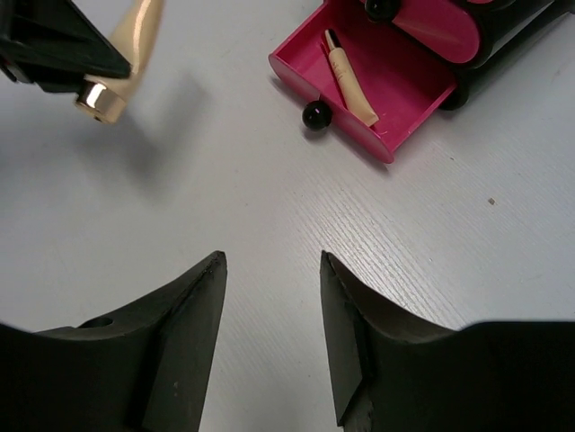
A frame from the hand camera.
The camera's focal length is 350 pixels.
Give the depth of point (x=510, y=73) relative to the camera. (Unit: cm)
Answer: It's roughly 36.7 centimetres from the lens.
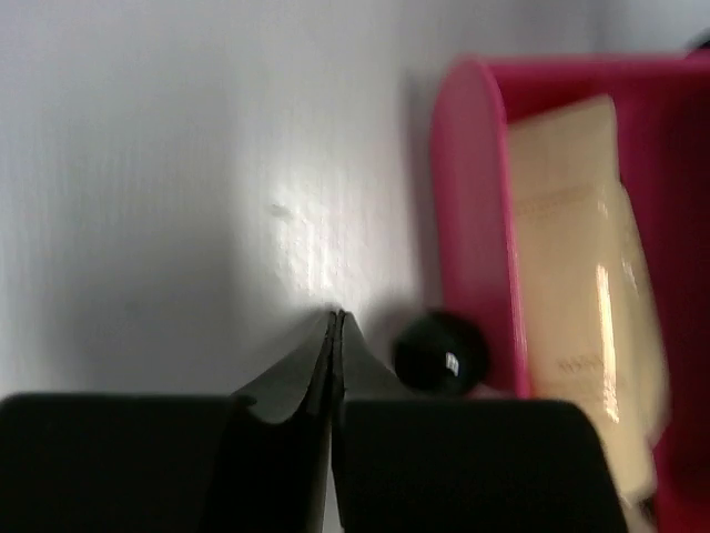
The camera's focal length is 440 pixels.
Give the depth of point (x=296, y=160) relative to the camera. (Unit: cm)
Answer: It's roughly 14.5 centimetres from the lens.
